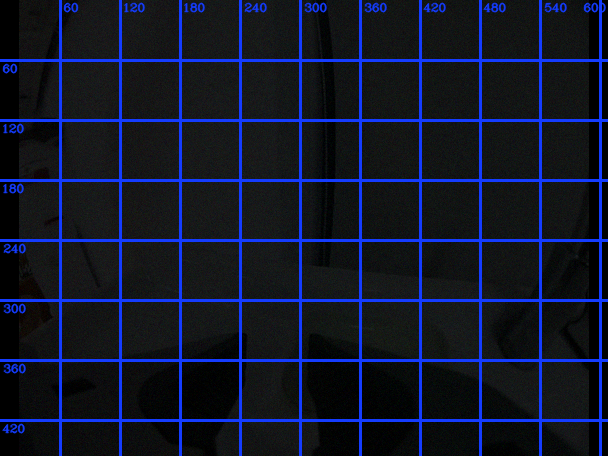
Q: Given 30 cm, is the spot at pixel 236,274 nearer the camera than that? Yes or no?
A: yes
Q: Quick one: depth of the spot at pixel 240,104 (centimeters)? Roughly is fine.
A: 16 cm
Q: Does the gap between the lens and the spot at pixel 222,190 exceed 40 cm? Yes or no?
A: no
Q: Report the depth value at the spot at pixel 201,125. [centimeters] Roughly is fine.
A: 18 cm
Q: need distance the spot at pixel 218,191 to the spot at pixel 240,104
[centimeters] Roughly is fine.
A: 10 cm
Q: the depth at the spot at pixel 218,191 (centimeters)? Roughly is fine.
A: 20 cm
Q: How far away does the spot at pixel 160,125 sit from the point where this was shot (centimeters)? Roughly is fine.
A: 19 cm
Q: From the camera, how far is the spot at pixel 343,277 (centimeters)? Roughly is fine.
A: 18 cm
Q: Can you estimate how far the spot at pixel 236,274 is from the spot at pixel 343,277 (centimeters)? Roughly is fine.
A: 12 cm
